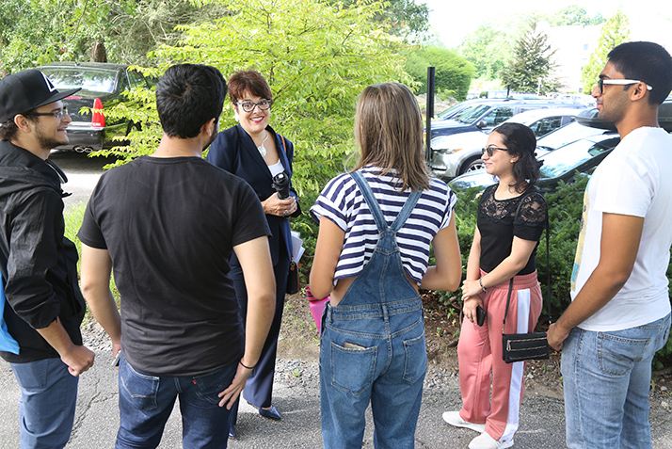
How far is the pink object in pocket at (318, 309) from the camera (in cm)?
217.0
